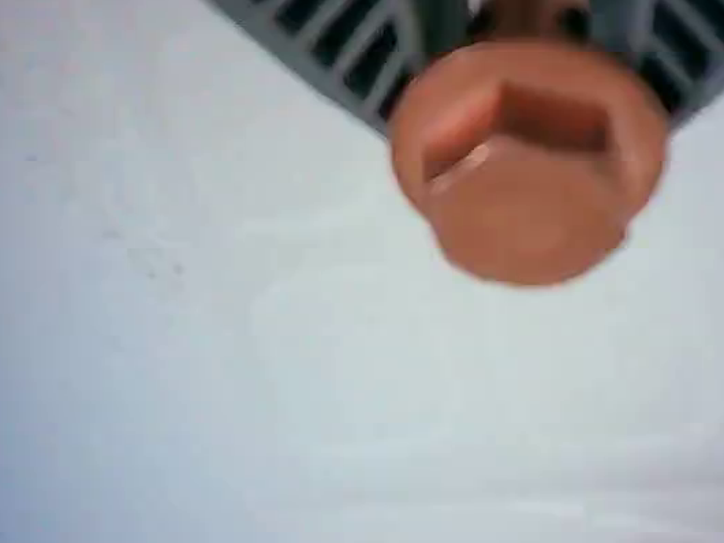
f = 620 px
From where this photo was taken, how far away is the spot at [299, 497], in centimeters?
=> 24.1
Distance of the spot at [59, 490] from camera < 9 centimetres?
=> Nope.
The spot at [306, 474]: less than 43 centimetres from camera?
=> Yep.
What's the z-distance of the spot at [29, 461] from the camera, in centimeters?
=> 21.8
please estimate depth for the spot at [261, 536]
Use centimeters.
=> 23.7
